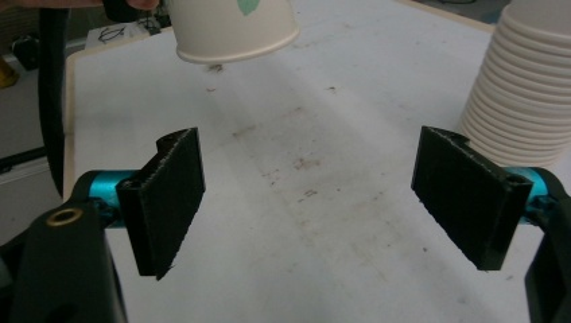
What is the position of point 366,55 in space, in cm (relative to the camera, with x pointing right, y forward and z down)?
(10.2, 36.4, -13.1)

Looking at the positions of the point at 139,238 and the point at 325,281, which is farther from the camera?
the point at 325,281

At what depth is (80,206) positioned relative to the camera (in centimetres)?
7.0

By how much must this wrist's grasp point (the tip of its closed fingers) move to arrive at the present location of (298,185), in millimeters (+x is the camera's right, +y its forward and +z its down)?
(1, 111, 12)

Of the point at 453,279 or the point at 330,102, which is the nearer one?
the point at 453,279

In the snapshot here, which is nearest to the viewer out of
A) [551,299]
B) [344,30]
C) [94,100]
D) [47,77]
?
[551,299]

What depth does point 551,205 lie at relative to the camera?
0.073m

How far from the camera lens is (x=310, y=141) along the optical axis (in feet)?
0.843

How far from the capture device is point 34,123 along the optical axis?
1.481 metres

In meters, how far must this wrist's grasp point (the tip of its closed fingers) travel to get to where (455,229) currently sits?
0.051

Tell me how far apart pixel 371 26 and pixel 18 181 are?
1462 mm

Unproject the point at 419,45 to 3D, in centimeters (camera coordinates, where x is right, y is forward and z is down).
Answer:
(17.3, 37.5, -15.0)

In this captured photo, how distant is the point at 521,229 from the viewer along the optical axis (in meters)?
0.183

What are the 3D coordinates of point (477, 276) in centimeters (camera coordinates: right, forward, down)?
(10.9, 16.5, 6.6)

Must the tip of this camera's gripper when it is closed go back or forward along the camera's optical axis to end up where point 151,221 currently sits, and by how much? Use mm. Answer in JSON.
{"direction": "back", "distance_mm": 39}

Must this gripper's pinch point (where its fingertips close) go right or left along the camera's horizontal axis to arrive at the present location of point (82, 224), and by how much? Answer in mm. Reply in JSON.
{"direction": "left", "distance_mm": 53}

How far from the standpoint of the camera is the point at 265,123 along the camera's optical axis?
281 mm

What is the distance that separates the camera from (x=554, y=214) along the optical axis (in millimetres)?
69

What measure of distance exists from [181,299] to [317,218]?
0.097 metres

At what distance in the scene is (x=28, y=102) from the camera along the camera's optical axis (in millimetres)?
1635

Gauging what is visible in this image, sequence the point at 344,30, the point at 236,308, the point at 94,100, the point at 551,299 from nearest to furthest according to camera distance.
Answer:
the point at 551,299, the point at 236,308, the point at 94,100, the point at 344,30

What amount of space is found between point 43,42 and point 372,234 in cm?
29.4

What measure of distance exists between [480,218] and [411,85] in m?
0.263

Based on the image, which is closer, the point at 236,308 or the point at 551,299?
the point at 551,299

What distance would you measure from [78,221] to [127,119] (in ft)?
0.904

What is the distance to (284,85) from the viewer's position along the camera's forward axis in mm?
327

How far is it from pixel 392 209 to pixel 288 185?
76 millimetres
